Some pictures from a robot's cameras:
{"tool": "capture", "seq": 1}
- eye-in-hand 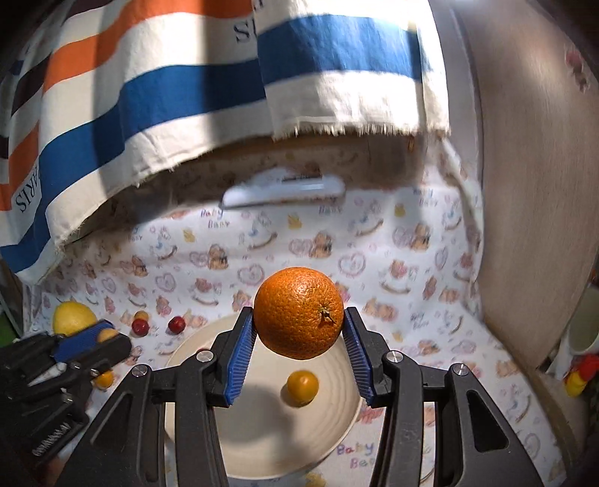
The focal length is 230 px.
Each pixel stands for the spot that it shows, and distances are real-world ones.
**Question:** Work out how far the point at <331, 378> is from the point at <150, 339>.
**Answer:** Approx. 10 inches

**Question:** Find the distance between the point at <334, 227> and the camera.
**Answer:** Approx. 11 inches

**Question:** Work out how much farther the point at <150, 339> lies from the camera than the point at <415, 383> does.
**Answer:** Approx. 8 inches

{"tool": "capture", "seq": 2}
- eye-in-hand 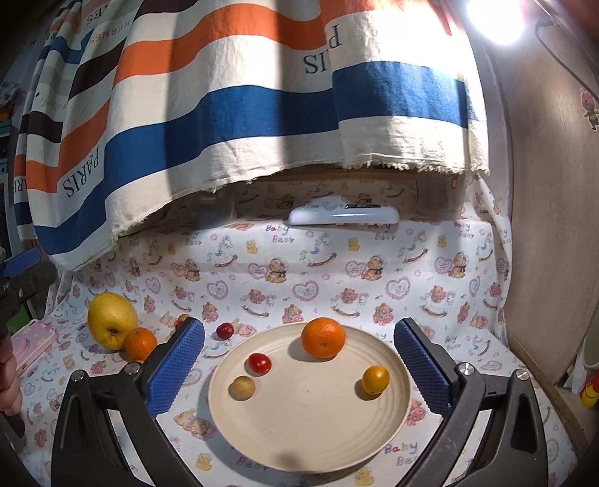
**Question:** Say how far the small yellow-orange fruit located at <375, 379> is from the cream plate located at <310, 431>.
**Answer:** Approx. 3 inches

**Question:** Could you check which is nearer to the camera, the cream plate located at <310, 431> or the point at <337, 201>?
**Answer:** The cream plate located at <310, 431>

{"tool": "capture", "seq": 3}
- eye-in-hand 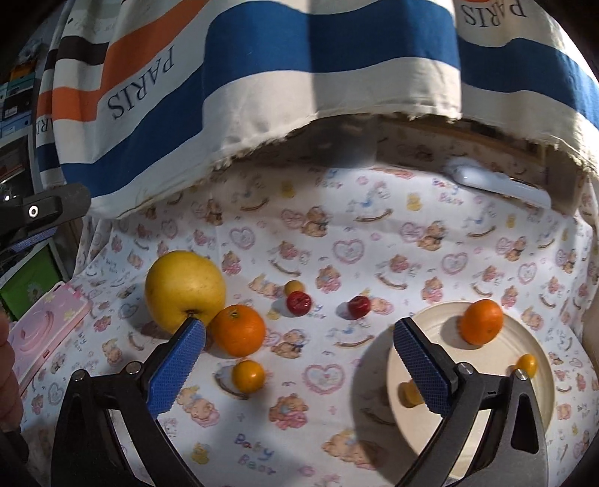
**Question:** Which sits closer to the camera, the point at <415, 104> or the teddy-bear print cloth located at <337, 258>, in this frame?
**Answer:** The point at <415, 104>

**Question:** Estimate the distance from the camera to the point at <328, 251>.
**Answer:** Approx. 10 inches

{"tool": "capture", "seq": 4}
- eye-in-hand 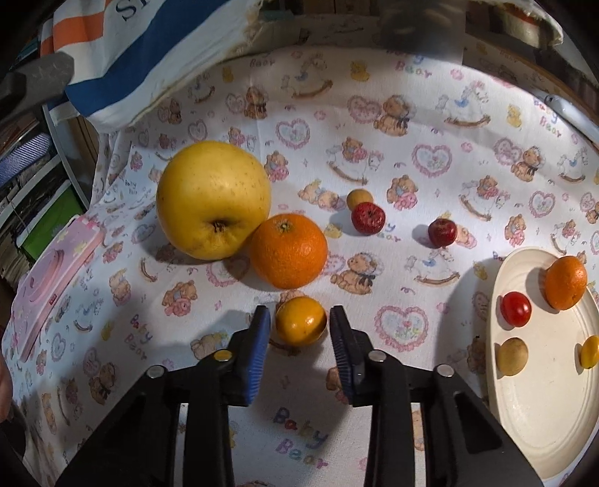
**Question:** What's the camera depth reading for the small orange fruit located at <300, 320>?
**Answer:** Approx. 4 inches

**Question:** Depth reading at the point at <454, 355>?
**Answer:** Approx. 4 inches

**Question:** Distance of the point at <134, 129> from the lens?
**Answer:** Approx. 11 inches

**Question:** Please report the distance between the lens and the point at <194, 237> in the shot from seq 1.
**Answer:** Approx. 10 inches

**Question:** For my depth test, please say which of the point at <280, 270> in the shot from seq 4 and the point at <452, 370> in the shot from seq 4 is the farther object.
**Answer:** The point at <280, 270> in the shot from seq 4

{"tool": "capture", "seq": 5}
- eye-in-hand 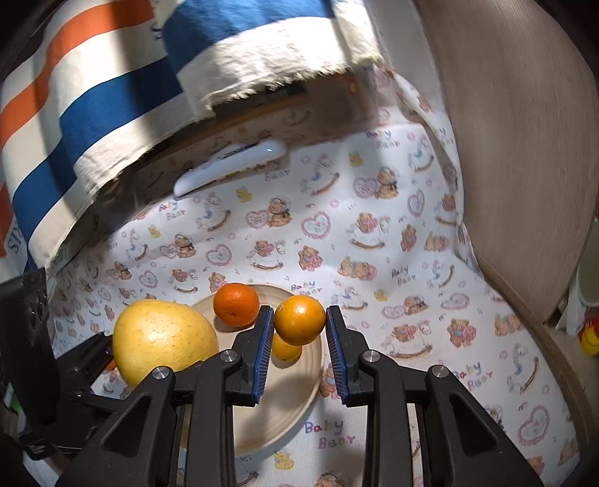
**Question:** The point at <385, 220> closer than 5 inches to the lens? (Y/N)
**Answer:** N

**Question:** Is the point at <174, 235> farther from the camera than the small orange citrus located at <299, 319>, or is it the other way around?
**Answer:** The point at <174, 235>

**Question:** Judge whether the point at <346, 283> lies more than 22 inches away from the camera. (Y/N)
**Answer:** N

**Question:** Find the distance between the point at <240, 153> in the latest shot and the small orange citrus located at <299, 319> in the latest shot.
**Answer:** Approx. 7 inches

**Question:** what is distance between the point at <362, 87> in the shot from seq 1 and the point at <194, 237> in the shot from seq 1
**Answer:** Approx. 10 inches

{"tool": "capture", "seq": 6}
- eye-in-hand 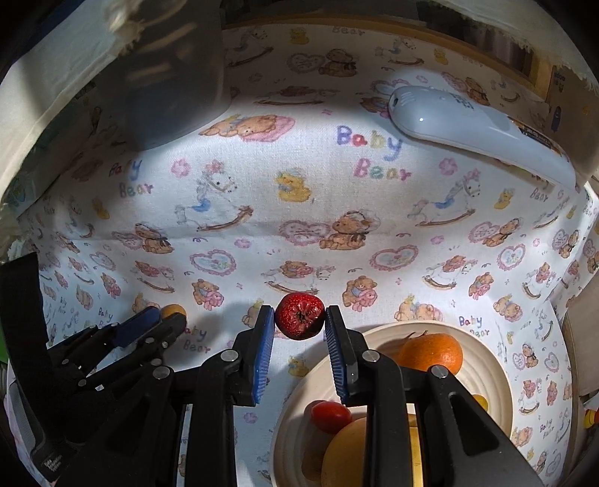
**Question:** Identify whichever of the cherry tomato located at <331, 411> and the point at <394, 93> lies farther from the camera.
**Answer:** The cherry tomato located at <331, 411>

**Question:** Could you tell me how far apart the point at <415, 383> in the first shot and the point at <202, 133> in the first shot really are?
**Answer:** Approx. 11 inches

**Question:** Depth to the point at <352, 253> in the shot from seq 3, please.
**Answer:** Approx. 10 inches

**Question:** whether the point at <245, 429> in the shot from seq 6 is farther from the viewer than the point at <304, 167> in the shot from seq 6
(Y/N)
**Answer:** Y

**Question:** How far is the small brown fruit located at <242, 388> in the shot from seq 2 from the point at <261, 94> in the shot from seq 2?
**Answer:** Approx. 12 inches

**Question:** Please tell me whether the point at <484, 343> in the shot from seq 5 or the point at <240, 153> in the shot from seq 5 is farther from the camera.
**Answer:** The point at <240, 153> in the shot from seq 5

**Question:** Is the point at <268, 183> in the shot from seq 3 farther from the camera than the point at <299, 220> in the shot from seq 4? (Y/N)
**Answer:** Y

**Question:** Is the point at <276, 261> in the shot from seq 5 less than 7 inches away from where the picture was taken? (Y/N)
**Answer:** N

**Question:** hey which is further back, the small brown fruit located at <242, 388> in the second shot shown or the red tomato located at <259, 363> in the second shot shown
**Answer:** The red tomato

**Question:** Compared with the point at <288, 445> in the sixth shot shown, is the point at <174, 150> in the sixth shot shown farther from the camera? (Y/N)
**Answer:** N

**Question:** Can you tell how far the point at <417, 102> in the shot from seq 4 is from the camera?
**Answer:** Approx. 5 inches

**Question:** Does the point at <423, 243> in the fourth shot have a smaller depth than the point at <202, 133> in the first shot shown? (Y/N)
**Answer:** Y

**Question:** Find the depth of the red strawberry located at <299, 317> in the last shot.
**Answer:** Approx. 5 inches

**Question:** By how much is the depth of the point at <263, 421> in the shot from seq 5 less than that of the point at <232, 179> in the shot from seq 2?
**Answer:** 3 inches

